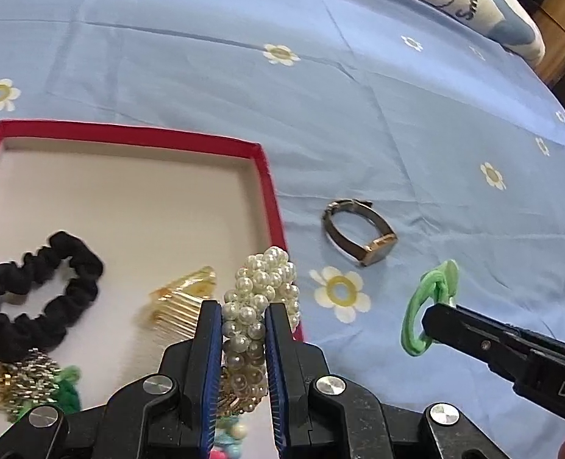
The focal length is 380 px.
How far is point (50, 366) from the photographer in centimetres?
16.3

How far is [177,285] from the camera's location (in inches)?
8.03

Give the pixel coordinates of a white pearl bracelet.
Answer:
(259, 299)

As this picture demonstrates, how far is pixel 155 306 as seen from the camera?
19.8 centimetres

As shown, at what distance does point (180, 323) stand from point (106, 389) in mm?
57

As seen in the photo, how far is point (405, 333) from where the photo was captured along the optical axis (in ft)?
0.594

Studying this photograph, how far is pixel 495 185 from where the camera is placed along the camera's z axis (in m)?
0.452

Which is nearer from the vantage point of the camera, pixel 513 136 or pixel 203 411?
pixel 203 411

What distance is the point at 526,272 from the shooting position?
0.381 meters

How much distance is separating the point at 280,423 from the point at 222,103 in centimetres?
31.2

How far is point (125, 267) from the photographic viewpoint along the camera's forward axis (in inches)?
8.70

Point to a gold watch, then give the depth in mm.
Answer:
(360, 232), 315 mm

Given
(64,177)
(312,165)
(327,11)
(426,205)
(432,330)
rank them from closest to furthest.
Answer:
1. (432,330)
2. (64,177)
3. (312,165)
4. (426,205)
5. (327,11)

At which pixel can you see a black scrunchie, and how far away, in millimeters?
(40, 299), 186 millimeters

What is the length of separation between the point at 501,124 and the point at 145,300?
2.148ft

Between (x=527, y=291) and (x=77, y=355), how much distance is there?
17.16 inches

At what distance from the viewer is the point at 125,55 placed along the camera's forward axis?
1.073 ft

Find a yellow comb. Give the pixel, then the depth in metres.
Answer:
(180, 299), 0.200 metres

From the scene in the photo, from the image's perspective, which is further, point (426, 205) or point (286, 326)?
point (426, 205)

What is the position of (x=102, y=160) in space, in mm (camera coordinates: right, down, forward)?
(-135, -52, 257)

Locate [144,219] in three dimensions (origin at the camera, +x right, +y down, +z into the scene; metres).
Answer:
(-0.094, -0.007, 0.245)
